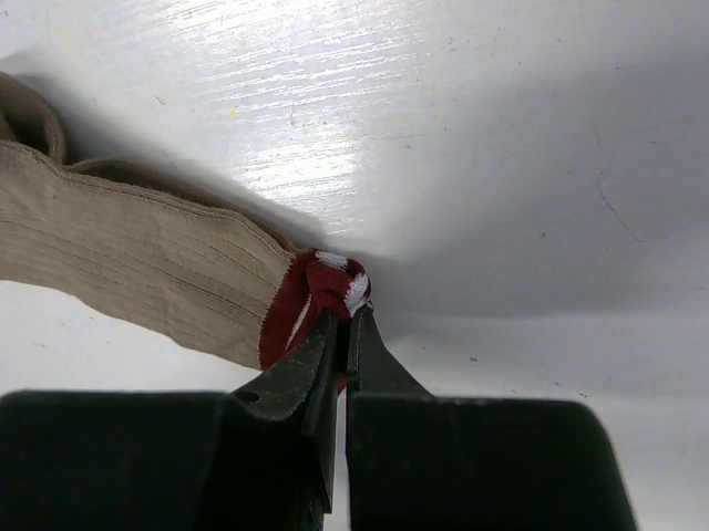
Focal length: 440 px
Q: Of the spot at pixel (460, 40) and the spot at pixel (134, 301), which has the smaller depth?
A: The spot at pixel (460, 40)
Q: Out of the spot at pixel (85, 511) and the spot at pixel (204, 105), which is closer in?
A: The spot at pixel (85, 511)
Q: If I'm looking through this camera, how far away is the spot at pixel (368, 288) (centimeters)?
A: Roughly 14.1cm
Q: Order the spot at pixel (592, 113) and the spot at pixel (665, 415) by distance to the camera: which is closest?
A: The spot at pixel (592, 113)
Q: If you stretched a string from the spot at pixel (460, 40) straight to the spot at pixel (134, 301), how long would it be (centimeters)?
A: Roughly 16.2cm
